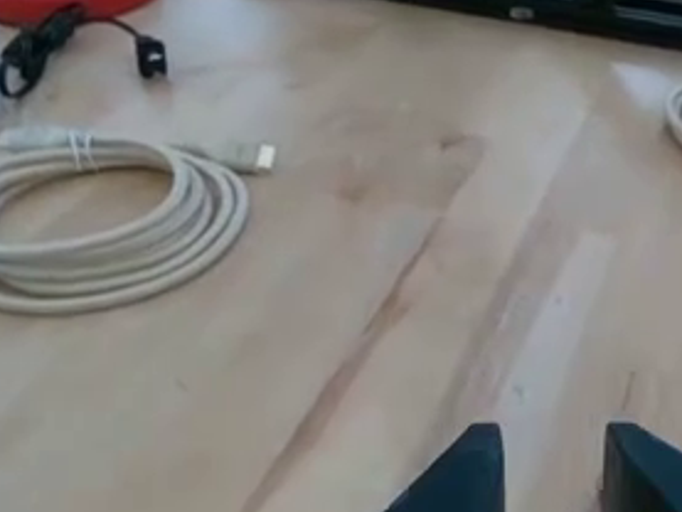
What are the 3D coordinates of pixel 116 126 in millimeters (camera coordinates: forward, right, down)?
(541, -138, -81)

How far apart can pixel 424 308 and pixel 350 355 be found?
0.155 feet

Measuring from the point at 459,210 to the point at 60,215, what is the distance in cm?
21.4

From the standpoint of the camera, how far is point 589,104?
55.4 cm

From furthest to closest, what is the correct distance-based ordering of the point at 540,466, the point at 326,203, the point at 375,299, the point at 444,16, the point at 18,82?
the point at 444,16, the point at 18,82, the point at 326,203, the point at 375,299, the point at 540,466

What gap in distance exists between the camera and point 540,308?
0.375m

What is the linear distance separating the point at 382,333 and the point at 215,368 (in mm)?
74

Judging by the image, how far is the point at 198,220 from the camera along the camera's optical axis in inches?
17.35

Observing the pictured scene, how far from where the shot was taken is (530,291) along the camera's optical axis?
1.266 feet

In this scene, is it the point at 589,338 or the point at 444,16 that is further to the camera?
the point at 444,16

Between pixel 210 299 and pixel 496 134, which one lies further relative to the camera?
pixel 496 134

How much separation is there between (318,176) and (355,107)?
3.71 inches

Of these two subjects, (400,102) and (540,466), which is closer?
(540,466)

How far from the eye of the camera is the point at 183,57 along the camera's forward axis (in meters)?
0.629

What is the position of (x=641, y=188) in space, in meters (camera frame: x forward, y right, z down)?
(0.461, 0.180, -0.041)

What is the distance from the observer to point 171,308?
388 mm

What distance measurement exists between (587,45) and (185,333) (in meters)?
0.437

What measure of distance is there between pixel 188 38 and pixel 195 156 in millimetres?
199

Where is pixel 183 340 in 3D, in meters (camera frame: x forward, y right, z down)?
(0.369, -0.068, 0.038)

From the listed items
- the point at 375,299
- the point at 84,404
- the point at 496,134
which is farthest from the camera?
the point at 496,134

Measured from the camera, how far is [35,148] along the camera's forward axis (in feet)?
1.593

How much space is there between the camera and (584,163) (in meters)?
0.485

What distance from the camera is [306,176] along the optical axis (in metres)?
0.482
